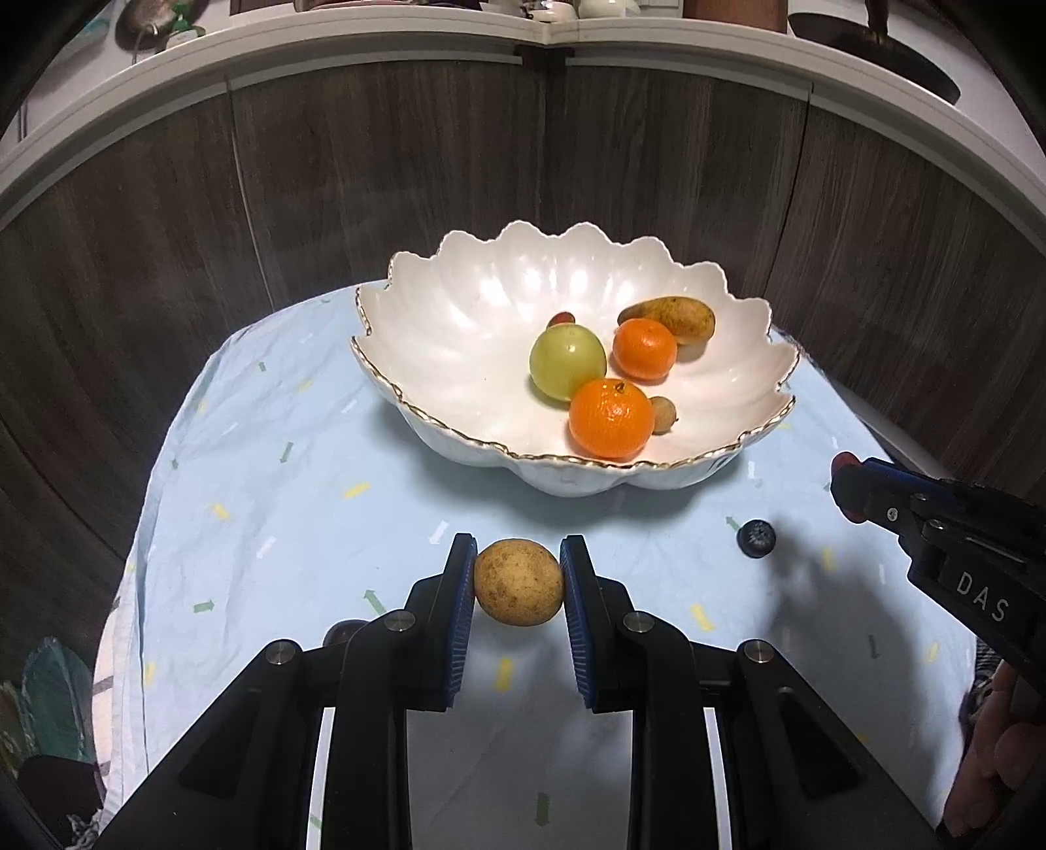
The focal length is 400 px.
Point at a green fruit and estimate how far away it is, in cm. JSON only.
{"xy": [568, 355], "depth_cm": 23.0}
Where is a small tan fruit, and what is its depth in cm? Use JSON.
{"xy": [688, 317], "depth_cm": 25.9}
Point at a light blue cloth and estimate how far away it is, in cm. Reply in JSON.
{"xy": [295, 512], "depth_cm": 20.0}
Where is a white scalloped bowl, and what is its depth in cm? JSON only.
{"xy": [455, 320], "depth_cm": 30.7}
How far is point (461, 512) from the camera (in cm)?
20.8
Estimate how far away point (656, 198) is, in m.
0.44
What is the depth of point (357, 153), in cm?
35.0
